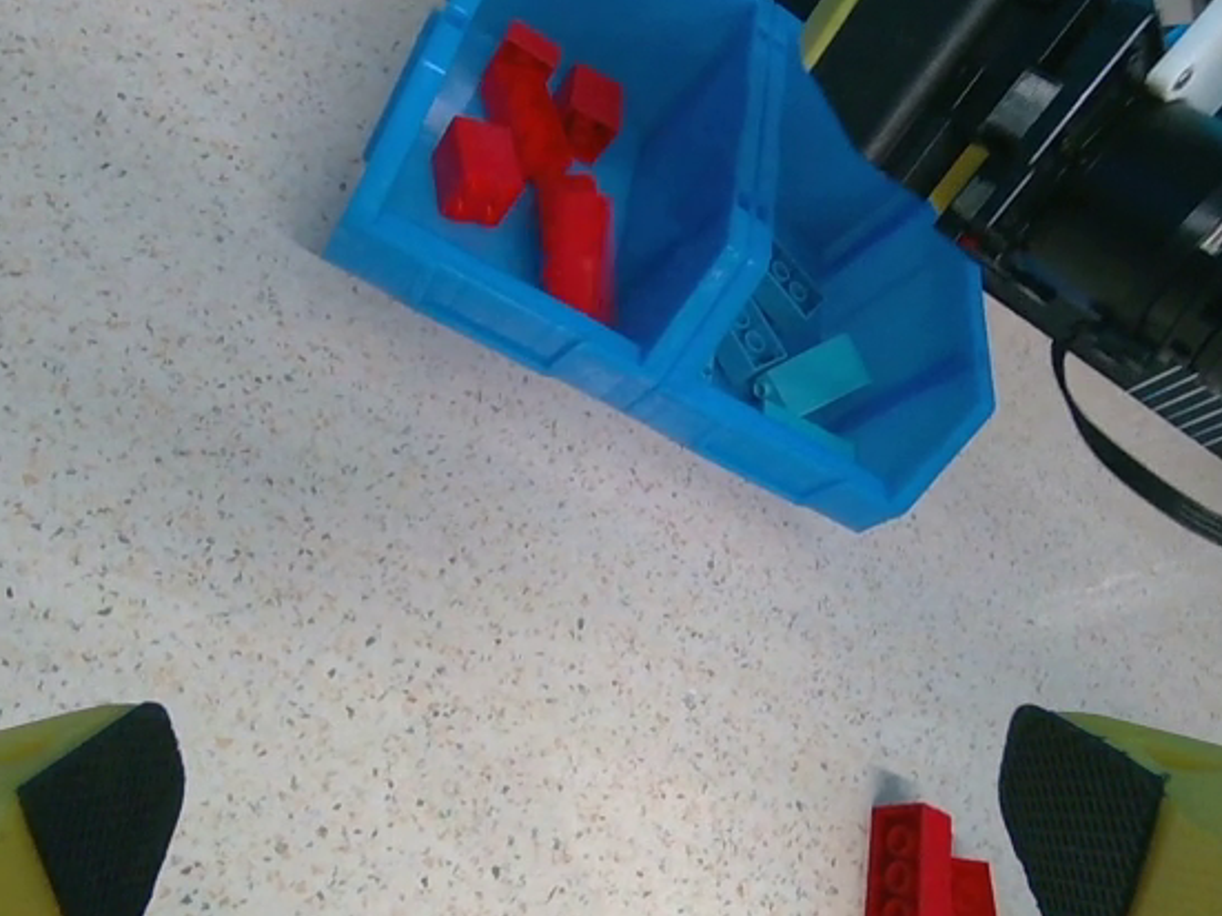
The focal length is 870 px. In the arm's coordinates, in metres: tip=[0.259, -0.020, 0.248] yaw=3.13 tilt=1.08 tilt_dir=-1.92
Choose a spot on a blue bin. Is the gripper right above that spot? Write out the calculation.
Blue bin: pixel (728, 171)
Going straight down, the gripper lands at: (198, 855)
Gap right in the image ≈ 0.150 m
Gap up in the image ≈ 0.285 m
Image right, in the arm's axes = (cos(yaw), sin(yaw)) = (cos(3.13), sin(3.13)) = (-1.000, 0.012)
Image up, in the arm's axes = (-sin(yaw), cos(yaw)) = (-0.012, -1.000)
Move = gap right × image right + gap up × image up = 0.150 × (-1.000, 0.012) + 0.285 × (-0.012, -1.000) = (-0.153, -0.283) m
Goal = tip + move = (0.259, -0.020) + (-0.153, -0.283) = (0.106, -0.303) m
Distance to move = √((-0.153)² + (-0.283)²) = 0.322 m
Lined up (within 0.02 m)? 0.322 ≥ 0.02, so no
